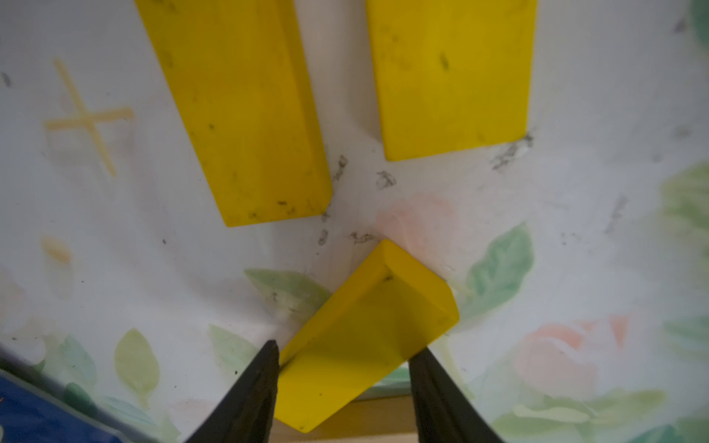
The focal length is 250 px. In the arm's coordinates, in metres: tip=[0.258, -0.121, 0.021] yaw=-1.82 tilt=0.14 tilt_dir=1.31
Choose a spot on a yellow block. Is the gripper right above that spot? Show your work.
Yellow block: at (227, 45)
Spot straight below the gripper: (346, 354)
Gap right in the image ≈ -0.023 m
Gap up in the image ≈ 0.094 m
Image right, in the arm's axes = (cos(yaw), sin(yaw)) = (cos(-1.82), sin(-1.82)) = (-0.247, -0.969)
Image up, in the arm's axes = (-sin(yaw), cos(yaw)) = (0.969, -0.247)
Move = gap right × image right + gap up × image up = -0.023 × (-0.247, -0.969) + 0.094 × (0.969, -0.247) = (0.097, -0.001) m
Target = tip + move = (0.258, -0.121) + (0.097, -0.001) = (0.355, -0.122) m
Distance to move = √(0.097² + (-0.001)²) = 0.097 m
Lined up (within 0.02 m)? 0.097 ≥ 0.02, so no
